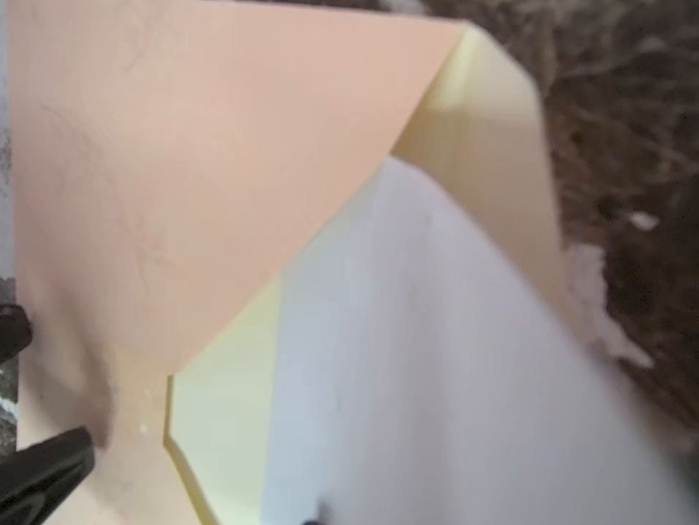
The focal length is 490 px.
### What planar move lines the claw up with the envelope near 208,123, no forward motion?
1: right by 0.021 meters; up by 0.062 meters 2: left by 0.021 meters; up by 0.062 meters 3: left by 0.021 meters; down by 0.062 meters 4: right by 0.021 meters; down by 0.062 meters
2

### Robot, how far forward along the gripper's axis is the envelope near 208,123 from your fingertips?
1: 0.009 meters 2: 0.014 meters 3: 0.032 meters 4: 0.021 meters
3

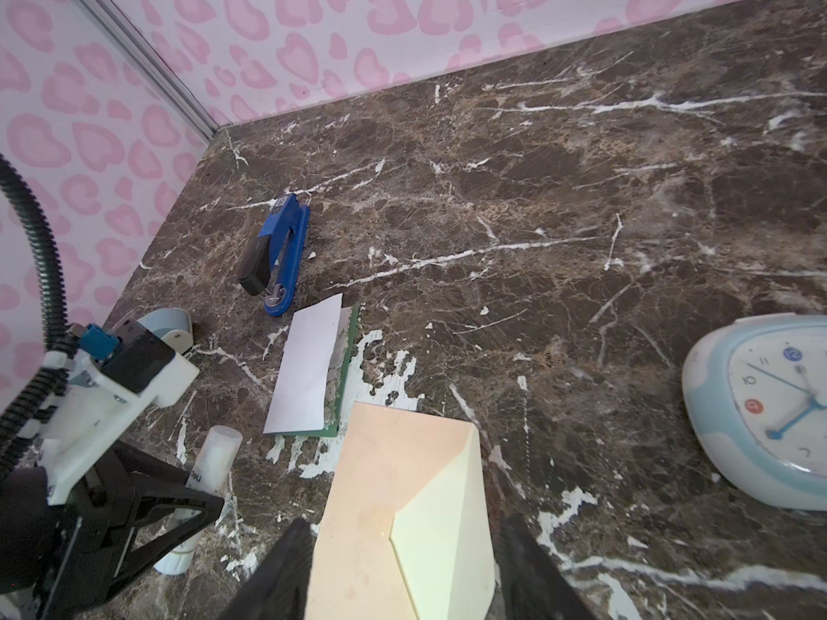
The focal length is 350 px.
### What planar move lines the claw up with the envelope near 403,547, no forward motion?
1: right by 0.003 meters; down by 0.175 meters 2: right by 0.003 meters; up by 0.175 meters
1

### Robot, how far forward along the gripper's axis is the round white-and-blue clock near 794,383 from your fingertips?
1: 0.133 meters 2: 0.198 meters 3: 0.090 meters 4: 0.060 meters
3

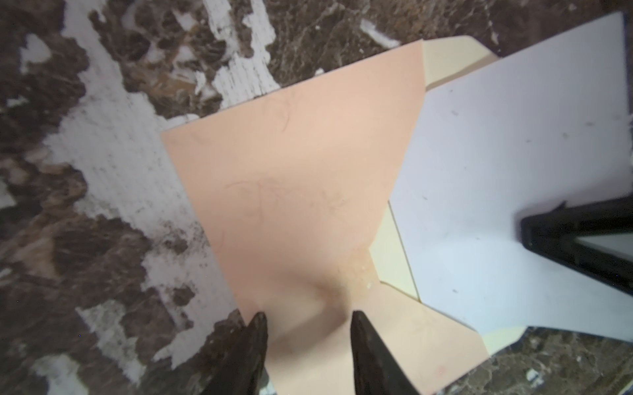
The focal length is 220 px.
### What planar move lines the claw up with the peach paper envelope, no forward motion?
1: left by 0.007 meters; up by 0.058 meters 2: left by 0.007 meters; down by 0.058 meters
1

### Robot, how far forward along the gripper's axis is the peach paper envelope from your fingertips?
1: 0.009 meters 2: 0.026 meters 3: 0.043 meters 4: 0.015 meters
2

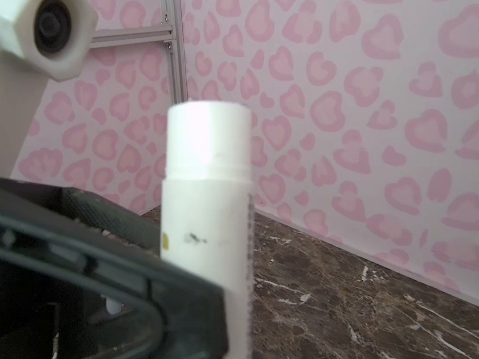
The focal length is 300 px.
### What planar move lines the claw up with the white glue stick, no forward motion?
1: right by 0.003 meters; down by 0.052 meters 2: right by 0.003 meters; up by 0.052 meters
2

